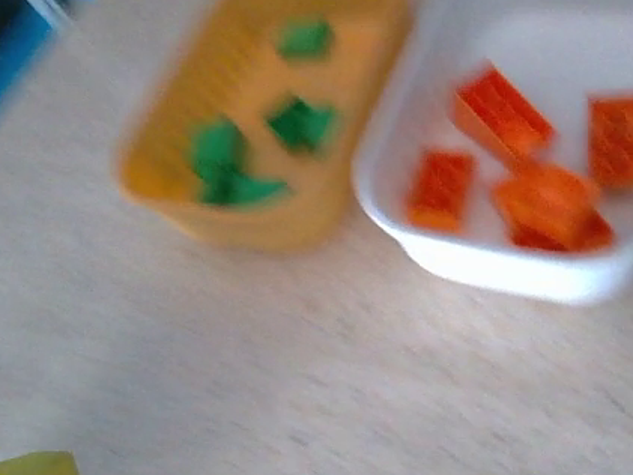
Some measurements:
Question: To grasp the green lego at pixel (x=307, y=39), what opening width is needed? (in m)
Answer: around 0.045m

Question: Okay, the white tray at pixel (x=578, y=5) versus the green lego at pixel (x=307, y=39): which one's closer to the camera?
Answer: the white tray

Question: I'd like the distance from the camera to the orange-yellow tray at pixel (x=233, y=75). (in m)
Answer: around 0.480m

